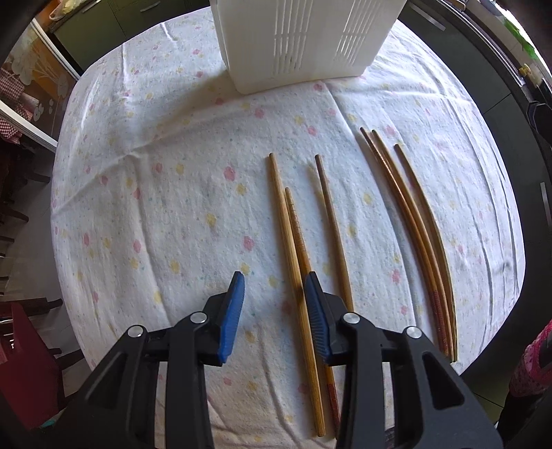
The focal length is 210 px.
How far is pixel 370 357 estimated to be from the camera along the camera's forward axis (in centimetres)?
5.4

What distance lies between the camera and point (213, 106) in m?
0.152

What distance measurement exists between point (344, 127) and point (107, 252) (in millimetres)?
219

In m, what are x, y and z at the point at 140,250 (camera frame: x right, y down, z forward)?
(-0.099, 0.018, 0.135)

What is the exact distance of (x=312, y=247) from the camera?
140mm

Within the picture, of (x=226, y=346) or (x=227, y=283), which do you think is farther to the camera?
(x=227, y=283)

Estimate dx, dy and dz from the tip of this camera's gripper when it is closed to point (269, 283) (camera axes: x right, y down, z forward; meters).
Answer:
(-0.002, 0.002, 0.005)

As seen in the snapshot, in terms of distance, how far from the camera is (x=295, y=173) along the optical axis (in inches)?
5.76

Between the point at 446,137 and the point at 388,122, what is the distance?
0.084 meters

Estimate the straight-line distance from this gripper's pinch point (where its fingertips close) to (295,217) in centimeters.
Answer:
4.5

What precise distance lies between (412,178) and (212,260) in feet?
0.562

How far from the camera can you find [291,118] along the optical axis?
153 millimetres

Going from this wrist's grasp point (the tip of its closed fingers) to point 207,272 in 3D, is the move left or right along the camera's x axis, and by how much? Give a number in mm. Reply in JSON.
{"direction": "left", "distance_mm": 45}

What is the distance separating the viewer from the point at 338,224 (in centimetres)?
14.3

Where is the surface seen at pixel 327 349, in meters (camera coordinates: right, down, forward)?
(0.019, 0.043, 0.063)

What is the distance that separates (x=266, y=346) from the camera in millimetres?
130

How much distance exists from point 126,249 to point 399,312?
0.217 metres

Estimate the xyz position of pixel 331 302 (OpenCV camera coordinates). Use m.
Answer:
(0.026, 0.034, 0.088)

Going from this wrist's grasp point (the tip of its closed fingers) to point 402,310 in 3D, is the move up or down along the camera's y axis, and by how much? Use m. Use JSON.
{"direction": "down", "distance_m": 0.031}

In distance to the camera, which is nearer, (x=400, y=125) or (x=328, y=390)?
(x=328, y=390)

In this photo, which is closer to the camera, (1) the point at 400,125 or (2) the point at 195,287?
(2) the point at 195,287

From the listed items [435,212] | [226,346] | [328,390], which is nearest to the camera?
[226,346]

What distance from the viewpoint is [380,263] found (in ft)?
0.459

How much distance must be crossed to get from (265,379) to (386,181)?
17.6 centimetres

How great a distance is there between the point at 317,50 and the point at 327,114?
56mm

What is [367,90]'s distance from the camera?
0.161m

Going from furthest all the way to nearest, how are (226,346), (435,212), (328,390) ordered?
1. (435,212)
2. (328,390)
3. (226,346)
